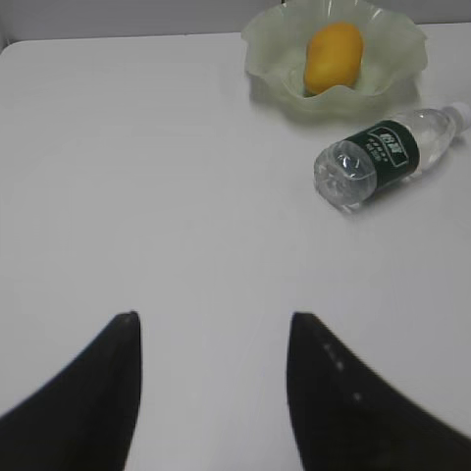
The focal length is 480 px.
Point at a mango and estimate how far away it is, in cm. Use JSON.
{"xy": [336, 48], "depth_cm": 54.2}
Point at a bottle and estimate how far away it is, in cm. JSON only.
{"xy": [396, 149], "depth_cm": 42.7}
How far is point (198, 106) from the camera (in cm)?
57.3
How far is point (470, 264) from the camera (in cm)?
40.6
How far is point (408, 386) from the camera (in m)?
0.34
